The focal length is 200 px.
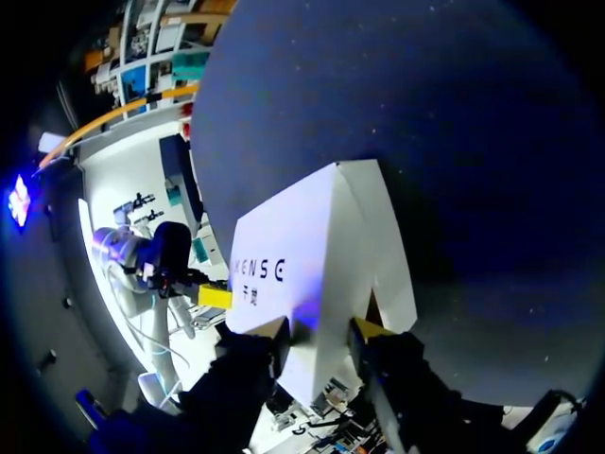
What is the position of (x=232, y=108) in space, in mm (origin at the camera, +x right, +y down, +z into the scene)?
(-142, -227, 257)

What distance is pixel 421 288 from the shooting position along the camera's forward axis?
13.9 centimetres

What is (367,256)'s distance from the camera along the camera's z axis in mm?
108

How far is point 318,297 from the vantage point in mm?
96

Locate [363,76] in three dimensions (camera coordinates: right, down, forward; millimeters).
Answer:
(34, -120, 102)

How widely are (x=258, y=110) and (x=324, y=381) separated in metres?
0.29

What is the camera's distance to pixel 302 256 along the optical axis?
0.11m

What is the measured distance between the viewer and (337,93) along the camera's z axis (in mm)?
124

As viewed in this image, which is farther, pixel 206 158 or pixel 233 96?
pixel 206 158

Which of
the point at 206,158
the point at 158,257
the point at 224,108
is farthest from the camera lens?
the point at 206,158

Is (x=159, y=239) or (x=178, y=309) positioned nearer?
(x=159, y=239)

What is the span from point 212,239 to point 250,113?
2697mm

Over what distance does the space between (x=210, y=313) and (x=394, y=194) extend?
1925mm

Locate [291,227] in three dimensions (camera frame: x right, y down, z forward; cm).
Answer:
(-1.6, -1.0, 12.6)

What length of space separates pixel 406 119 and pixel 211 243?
9.434ft

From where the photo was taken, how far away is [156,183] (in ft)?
7.32

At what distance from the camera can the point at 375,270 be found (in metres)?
0.11

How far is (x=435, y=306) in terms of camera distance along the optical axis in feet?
0.44

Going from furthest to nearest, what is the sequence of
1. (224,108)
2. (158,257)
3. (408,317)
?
(224,108), (158,257), (408,317)

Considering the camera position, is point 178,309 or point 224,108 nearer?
point 224,108

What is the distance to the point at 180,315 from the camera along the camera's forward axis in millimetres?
1243

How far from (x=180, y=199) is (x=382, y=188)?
232.4 cm
